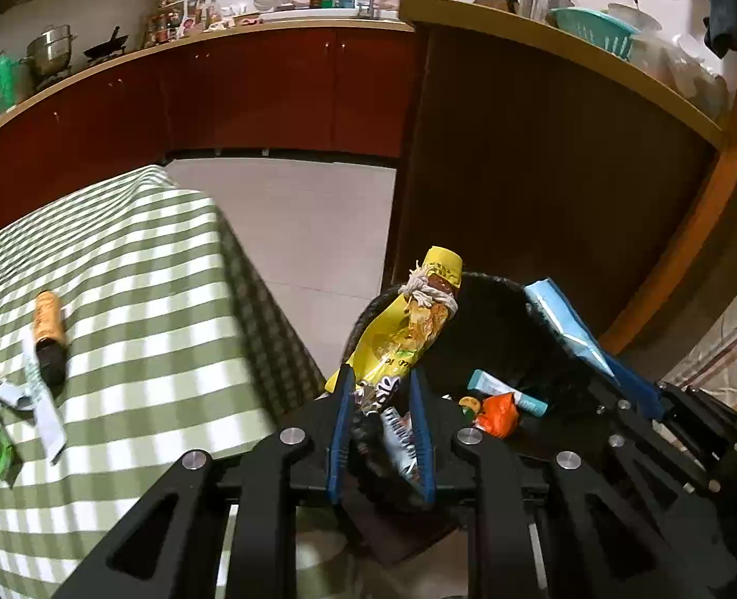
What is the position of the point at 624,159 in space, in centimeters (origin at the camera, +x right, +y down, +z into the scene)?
(39.6, -21.8, 35.0)

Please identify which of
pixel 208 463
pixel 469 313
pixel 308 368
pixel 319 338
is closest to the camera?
pixel 208 463

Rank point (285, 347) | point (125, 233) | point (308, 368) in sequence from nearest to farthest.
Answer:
1. point (125, 233)
2. point (285, 347)
3. point (308, 368)

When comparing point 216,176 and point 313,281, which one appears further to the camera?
point 216,176

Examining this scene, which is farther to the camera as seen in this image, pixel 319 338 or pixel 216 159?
pixel 216 159

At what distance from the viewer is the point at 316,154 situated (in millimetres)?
1605

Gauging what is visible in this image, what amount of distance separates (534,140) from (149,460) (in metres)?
0.523

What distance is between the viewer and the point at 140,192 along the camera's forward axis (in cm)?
24.2

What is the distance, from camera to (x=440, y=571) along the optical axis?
1.562 ft

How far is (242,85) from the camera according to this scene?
1265 millimetres

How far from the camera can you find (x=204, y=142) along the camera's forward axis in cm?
152.1

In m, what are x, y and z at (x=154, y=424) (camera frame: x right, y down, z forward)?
(-0.098, 0.057, 0.115)

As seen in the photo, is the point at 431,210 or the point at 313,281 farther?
the point at 313,281

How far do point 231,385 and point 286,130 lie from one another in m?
1.633

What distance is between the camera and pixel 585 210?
17.19 inches

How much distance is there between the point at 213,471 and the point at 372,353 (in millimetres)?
71

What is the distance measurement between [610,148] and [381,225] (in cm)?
94.8

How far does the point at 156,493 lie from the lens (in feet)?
0.177

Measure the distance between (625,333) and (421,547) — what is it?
589 millimetres

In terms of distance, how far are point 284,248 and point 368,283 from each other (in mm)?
339

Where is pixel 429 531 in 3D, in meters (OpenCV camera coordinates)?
(0.073, 0.293, 0.328)

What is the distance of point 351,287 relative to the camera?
3.339ft

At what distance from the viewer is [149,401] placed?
0.122 metres
